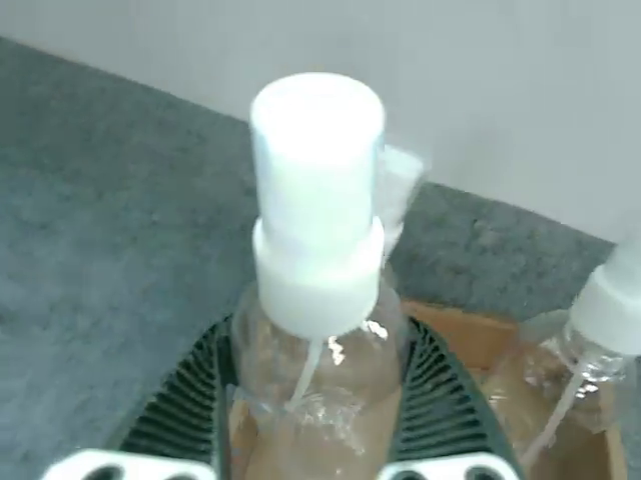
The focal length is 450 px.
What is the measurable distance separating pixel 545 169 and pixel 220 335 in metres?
0.251

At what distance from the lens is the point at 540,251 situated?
0.293 metres

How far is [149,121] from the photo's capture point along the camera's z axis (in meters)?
0.360

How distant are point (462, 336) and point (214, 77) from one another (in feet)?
0.871

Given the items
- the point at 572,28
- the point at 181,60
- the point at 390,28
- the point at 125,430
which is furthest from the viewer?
the point at 181,60

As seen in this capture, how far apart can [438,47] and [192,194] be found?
0.184 m

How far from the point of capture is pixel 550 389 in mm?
158

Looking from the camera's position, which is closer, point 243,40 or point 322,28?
point 322,28

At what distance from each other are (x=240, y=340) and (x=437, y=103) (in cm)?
22.9

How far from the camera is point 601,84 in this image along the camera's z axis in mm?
234

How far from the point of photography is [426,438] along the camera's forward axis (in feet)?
0.273

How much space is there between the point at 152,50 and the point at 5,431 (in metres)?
0.284

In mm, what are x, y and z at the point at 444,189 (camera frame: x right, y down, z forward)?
(81, -37, 326)

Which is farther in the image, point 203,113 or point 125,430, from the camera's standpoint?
point 203,113

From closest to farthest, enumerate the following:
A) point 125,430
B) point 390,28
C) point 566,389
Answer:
1. point 125,430
2. point 566,389
3. point 390,28

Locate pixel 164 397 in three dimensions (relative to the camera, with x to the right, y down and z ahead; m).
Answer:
(-0.033, 0.031, 0.089)

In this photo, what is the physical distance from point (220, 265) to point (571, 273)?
218mm

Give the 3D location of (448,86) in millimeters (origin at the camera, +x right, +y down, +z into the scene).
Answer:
(71, -93, 274)

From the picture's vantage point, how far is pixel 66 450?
0.209 meters

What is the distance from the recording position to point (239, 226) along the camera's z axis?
11.69 inches

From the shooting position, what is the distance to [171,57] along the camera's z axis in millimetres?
357

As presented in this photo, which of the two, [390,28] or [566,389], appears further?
[390,28]

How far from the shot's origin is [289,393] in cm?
10.4
